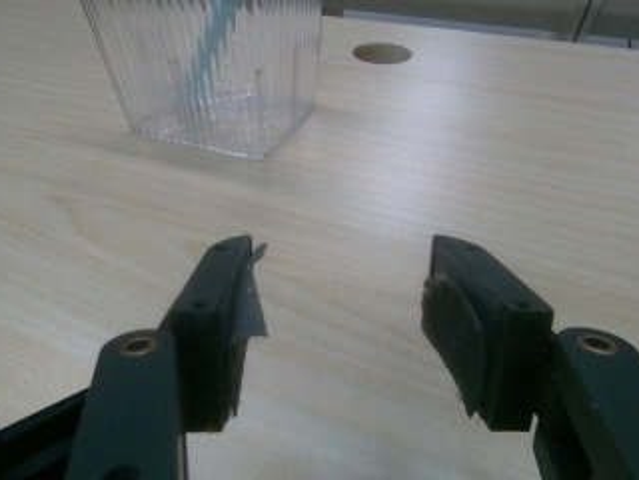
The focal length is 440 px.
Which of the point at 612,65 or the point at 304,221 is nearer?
the point at 304,221

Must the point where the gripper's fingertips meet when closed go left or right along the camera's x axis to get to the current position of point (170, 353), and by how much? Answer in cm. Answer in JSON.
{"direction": "left", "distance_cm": 2.6}

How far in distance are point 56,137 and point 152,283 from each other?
152mm

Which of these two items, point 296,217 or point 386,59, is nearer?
point 296,217

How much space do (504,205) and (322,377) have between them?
0.130 m

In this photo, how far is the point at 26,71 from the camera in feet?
1.114

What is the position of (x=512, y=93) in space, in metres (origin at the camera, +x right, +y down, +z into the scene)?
(0.137, -0.105, 0.313)

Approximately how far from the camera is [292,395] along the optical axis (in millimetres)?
146

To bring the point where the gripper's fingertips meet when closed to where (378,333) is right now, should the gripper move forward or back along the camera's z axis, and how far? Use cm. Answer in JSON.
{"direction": "forward", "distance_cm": 5.1}

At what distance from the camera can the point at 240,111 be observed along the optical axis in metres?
0.228

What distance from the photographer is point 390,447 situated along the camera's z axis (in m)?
0.134

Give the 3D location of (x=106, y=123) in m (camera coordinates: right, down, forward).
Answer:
(-0.140, -0.077, 0.279)

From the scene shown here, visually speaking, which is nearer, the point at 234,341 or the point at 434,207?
the point at 234,341

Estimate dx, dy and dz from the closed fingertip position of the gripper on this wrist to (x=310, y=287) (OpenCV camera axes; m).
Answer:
(-0.008, 0.013, 0.068)

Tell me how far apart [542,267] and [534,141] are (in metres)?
0.108

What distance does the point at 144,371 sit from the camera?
5.9 cm

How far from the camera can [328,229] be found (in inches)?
8.11

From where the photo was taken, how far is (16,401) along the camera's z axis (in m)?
0.143

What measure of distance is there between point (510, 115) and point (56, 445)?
0.986 feet

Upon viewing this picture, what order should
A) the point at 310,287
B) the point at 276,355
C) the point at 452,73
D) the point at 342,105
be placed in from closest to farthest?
the point at 276,355 < the point at 310,287 < the point at 342,105 < the point at 452,73

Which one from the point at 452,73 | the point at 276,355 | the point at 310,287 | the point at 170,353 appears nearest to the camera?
the point at 170,353

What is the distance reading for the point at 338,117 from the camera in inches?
11.18

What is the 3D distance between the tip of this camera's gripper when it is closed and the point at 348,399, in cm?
5.7

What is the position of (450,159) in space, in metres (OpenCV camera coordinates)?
(0.074, -0.046, 0.249)

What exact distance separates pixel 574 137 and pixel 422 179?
109 millimetres

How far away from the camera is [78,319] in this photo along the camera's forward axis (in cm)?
16.7

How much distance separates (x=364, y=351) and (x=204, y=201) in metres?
0.115
